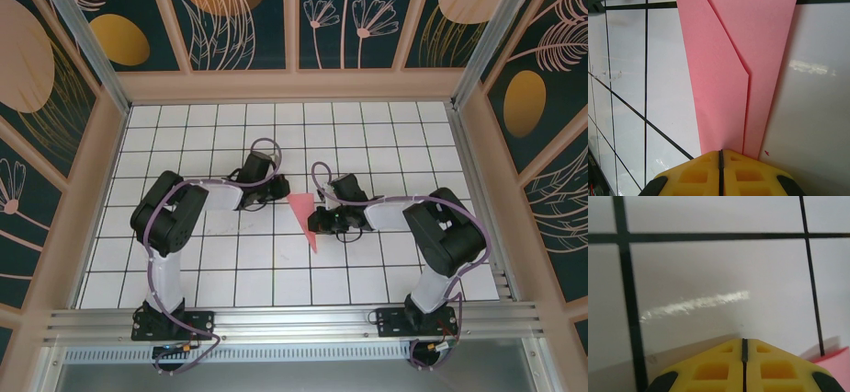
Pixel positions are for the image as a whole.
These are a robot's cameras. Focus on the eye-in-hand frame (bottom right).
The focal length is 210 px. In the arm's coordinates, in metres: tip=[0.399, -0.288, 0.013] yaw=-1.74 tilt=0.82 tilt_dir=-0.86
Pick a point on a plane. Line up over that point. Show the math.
Plane: pixel (836, 369)
Where the gripper would land: (740, 347)
Gap right in the image ≈ 0.065 m
Gap up in the image ≈ -0.019 m
Image right, in the arm's axes = (cos(yaw), sin(yaw)) = (cos(-1.74), sin(-1.74)) = (-0.168, -0.986)
Image up, in the arm's axes = (-sin(yaw), cos(yaw)) = (0.986, -0.168)
Move = gap right × image right + gap up × image up = 0.065 × (-0.168, -0.986) + (-0.019) × (0.986, -0.168) = (-0.030, -0.061) m
Target = tip + move = (0.399, -0.288) + (-0.030, -0.061) = (0.369, -0.349) m
Distance to move = √((-0.030)² + (-0.061)²) = 0.068 m
Already lined up (within 0.02 m)? 0.068 ≥ 0.02, so no
